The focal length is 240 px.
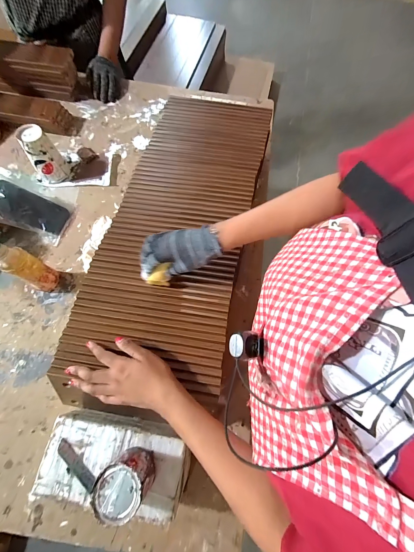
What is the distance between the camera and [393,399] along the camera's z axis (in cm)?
14.9

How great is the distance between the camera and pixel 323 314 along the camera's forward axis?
0.590 feet

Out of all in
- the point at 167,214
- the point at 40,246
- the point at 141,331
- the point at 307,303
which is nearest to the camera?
the point at 307,303

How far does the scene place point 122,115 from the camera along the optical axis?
809 mm

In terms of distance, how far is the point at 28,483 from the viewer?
436 millimetres

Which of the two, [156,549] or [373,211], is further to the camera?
[156,549]

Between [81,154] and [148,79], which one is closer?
[81,154]

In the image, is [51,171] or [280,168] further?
[280,168]

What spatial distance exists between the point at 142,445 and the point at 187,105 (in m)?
0.808

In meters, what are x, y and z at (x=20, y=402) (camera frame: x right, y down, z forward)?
(-0.383, 0.259, 0.486)

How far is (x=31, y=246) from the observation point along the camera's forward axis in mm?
631

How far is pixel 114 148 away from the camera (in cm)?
75.4

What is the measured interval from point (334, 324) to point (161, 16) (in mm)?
2924

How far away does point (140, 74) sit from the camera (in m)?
1.873

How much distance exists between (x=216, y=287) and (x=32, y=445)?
1.549 feet

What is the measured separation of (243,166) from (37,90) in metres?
0.784

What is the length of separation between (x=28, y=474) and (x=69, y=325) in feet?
0.938

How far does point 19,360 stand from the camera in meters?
0.518

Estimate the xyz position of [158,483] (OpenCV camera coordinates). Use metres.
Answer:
(-0.074, 0.316, 0.361)

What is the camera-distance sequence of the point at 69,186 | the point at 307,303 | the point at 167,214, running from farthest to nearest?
the point at 69,186, the point at 167,214, the point at 307,303

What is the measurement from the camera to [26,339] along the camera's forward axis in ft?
1.762

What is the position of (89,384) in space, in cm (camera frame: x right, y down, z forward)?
(-19.0, 17.6, 38.3)

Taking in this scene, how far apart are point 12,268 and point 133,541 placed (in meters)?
0.538
